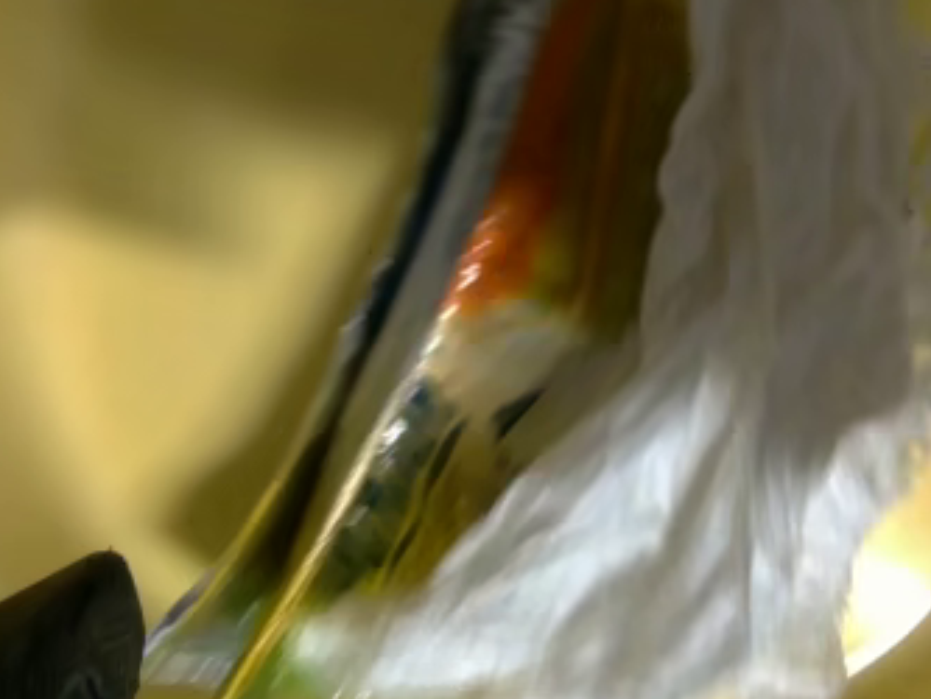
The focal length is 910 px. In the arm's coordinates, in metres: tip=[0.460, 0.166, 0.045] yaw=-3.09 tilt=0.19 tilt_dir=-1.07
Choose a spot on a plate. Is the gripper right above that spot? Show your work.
Plate: at (155, 1)
Where the gripper would land: (556, 535)
Gap right in the image ~ -0.058 m
Gap up in the image ~ 0.067 m
Image right, in the arm's axes = (cos(yaw), sin(yaw)) = (cos(-3.09), sin(-3.09)) = (-0.999, -0.052)
Image up, in the arm's axes = (-sin(yaw), cos(yaw)) = (0.052, -0.999)
Move = gap right * image right + gap up * image up = -0.058 * (-0.999, -0.052) + 0.067 * (0.052, -0.999) = (0.061, -0.064) m
Target = tip + move = (0.460, 0.166) + (0.061, -0.064) = (0.521, 0.102) m
Length of the move = sqrt(0.061**2 + (-0.064)**2) = 0.088 m
Lined up (within 0.02 m)? 0.088 >= 0.02, so no
